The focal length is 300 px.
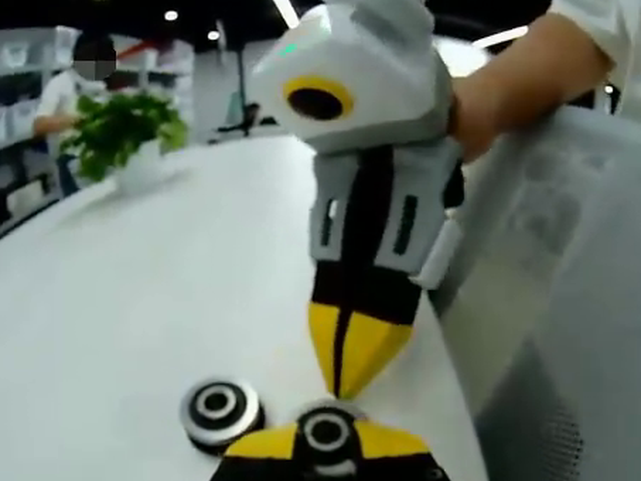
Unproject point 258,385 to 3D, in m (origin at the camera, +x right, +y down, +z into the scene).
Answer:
(-0.037, 0.084, 0.158)

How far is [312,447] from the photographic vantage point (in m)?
0.104

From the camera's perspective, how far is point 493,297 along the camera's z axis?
0.198 m

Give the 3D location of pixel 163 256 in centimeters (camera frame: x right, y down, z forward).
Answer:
(-18.7, 1.4, 32.4)

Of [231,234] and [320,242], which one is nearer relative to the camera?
[320,242]

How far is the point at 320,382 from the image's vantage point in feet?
0.525

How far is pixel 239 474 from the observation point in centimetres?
6.6

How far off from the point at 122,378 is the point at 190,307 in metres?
0.086

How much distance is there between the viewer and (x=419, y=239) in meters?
0.120

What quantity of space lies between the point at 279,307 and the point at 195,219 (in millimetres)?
272

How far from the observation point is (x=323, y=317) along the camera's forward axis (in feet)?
0.473

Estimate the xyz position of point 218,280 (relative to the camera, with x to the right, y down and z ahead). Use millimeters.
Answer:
(-95, 36, 267)

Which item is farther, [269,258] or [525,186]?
[269,258]

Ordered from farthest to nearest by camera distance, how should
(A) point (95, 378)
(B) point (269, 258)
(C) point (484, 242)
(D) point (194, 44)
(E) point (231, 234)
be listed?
1. (D) point (194, 44)
2. (E) point (231, 234)
3. (B) point (269, 258)
4. (C) point (484, 242)
5. (A) point (95, 378)

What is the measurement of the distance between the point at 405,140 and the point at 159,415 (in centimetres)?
19.3

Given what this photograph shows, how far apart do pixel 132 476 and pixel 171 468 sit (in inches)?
0.98

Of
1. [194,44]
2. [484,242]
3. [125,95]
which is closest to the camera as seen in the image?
[484,242]

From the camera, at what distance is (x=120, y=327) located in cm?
20.6

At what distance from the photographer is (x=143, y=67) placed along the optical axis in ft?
8.303

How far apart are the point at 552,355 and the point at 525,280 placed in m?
0.059

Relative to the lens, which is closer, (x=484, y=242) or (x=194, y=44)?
(x=484, y=242)

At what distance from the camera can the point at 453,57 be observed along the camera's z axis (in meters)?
4.029

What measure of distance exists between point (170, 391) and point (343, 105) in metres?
0.179
